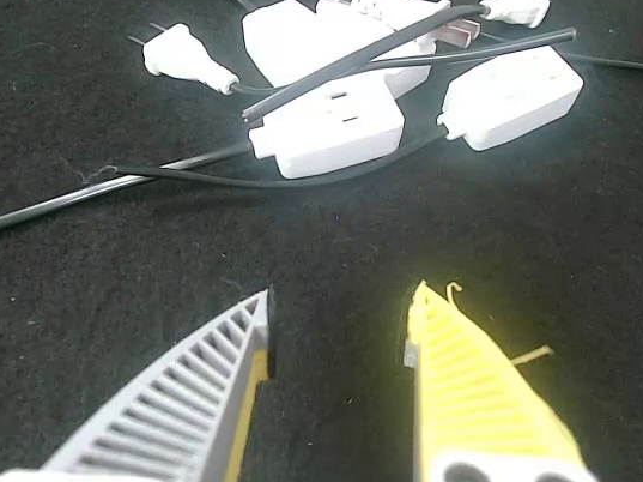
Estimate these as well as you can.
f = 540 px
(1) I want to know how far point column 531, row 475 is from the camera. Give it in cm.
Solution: 7.8 cm
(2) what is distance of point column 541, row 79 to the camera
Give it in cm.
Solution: 21.4 cm
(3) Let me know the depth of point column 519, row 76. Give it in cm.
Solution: 21.4 cm
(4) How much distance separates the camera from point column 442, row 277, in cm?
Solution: 19.2 cm
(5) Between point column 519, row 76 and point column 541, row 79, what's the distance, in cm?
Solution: 0.9 cm
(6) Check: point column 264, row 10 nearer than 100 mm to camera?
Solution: no
